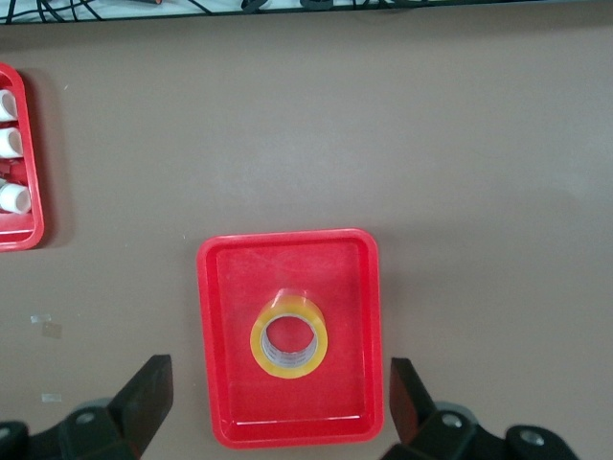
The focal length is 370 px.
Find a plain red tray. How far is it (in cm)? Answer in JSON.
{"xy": [221, 336], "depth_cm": 57.4}
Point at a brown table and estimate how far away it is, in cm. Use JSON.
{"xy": [460, 143], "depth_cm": 55.3}
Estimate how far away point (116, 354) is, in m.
0.585
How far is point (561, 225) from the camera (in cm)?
56.5
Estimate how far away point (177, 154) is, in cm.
55.5
